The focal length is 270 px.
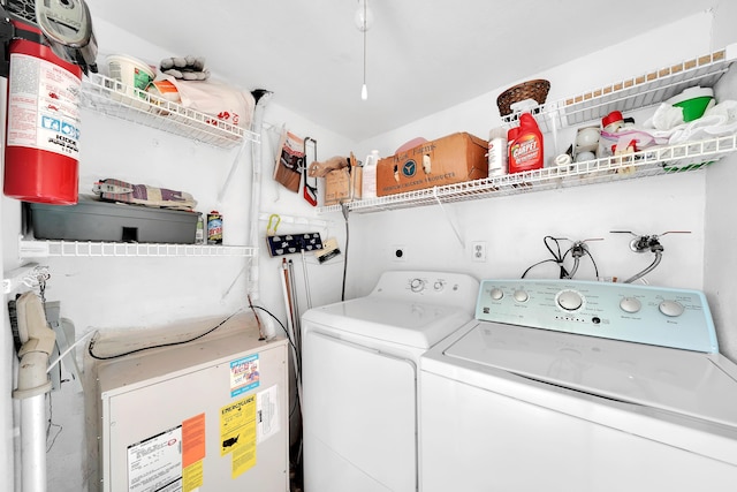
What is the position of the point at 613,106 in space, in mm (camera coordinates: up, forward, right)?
(651, 1244, 1143)

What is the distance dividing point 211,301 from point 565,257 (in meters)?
1.93

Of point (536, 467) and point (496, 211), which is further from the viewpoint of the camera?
point (496, 211)

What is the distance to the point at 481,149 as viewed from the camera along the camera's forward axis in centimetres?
142

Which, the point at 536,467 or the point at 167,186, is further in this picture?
the point at 167,186

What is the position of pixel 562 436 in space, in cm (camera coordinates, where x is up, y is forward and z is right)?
(-51, 71, 52)

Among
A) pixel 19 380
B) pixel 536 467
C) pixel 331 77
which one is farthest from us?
pixel 331 77

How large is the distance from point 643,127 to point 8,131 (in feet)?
6.13

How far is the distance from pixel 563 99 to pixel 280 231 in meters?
1.65

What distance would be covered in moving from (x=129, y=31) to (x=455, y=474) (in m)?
2.27

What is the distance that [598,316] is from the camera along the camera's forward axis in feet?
3.61

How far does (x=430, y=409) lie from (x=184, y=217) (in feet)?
4.08

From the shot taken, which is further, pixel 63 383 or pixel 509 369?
pixel 63 383

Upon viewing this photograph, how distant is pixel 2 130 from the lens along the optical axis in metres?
0.60

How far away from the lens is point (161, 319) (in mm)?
1304

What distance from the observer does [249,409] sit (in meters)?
1.25

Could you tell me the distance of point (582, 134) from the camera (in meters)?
1.15

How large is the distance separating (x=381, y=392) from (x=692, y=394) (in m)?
0.90

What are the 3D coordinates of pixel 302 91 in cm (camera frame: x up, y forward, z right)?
(97, 167, -42)

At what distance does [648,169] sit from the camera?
1.11 meters

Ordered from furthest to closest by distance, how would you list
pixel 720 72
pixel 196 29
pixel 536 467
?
pixel 196 29 → pixel 720 72 → pixel 536 467

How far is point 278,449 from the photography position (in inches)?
53.6

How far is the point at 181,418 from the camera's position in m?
1.05
